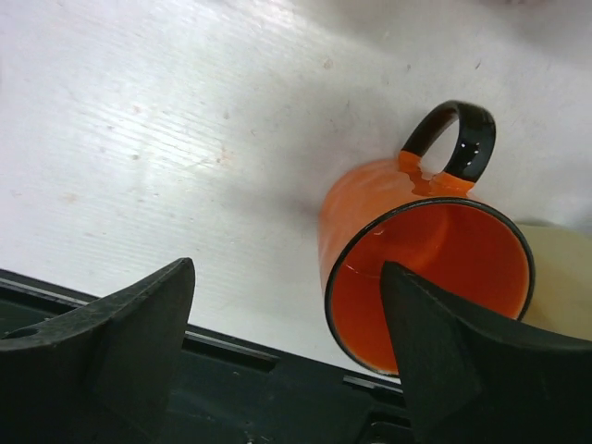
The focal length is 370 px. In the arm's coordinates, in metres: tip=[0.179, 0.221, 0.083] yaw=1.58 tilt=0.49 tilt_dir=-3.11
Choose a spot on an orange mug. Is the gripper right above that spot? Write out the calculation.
Orange mug: at (393, 212)
Going straight down, the gripper lands at: (290, 203)
Gap right in the image ≈ 0.040 m
Gap up in the image ≈ 0.026 m (as if seen from straight overhead; perspective puts the point's pixel below the landing spot)
Image right, in the arm's axes = (cos(yaw), sin(yaw)) = (cos(1.58), sin(1.58)) = (-0.009, 1.000)
Image up, in the arm's axes = (-sin(yaw), cos(yaw)) = (-1.000, -0.009)
Move = gap right × image right + gap up × image up = 0.040 × (-0.009, 1.000) + 0.026 × (-1.000, -0.009) = (-0.026, 0.040) m
Goal = tip + move = (0.179, 0.221) + (-0.026, 0.040) = (0.153, 0.261) m
Distance to move = √((-0.026)² + 0.040²) = 0.048 m
Lined up (within 0.02 m)? 0.048 ≥ 0.02, so no
